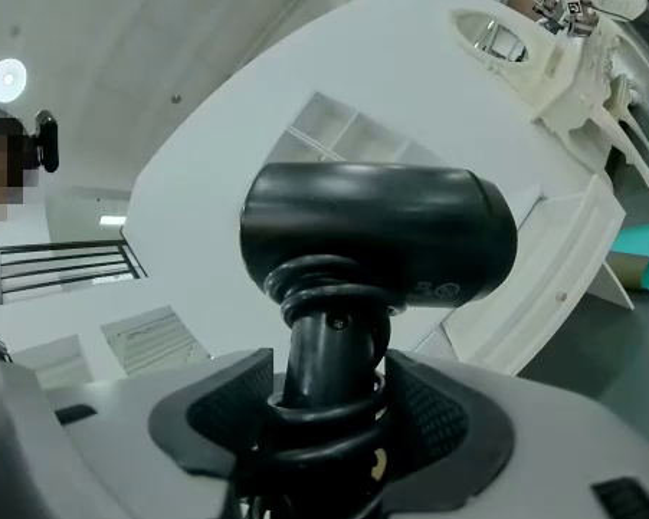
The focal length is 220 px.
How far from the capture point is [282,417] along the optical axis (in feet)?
0.266

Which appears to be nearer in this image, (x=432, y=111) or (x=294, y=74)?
(x=432, y=111)

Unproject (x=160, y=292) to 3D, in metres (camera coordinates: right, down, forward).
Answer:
(-1.750, 0.383, 2.005)

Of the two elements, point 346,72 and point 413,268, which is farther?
point 346,72

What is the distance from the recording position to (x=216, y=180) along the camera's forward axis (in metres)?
1.584

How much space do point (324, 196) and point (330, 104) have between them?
134.1 centimetres

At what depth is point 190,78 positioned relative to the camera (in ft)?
10.141

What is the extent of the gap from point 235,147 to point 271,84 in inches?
22.62

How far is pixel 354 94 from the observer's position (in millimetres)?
1151

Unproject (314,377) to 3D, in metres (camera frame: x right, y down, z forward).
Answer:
(-0.004, 0.050, 0.087)

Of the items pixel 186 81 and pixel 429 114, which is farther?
pixel 186 81

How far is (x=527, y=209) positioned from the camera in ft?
1.747

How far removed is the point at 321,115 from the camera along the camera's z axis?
4.004 feet

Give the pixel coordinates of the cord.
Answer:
(323, 292)

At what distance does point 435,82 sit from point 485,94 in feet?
1.078

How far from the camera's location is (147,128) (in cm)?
295.7

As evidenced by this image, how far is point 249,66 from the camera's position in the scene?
1.392 meters

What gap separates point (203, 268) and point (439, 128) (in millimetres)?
2039
